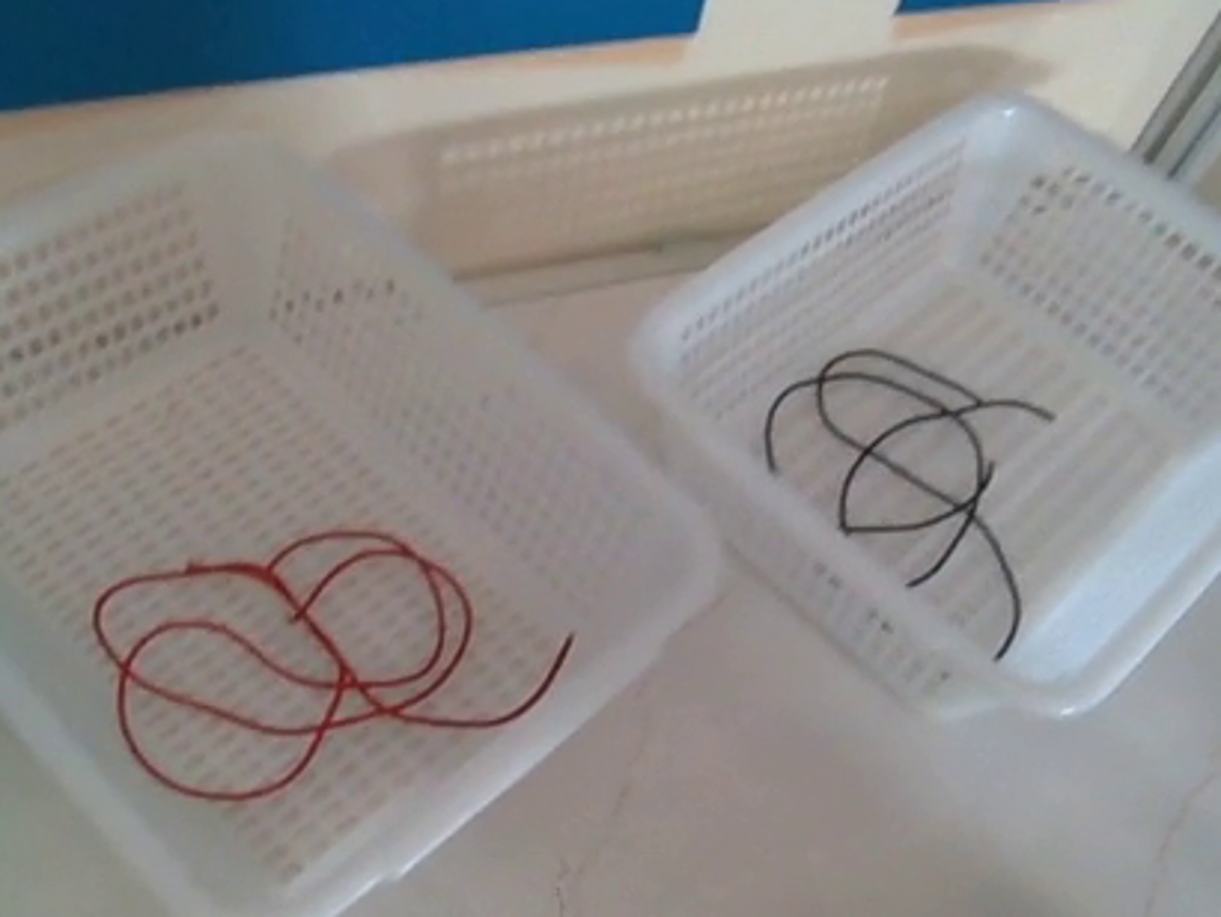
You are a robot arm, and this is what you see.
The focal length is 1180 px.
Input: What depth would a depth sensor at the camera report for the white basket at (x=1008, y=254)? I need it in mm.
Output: about 718mm
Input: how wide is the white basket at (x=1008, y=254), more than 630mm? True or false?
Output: false
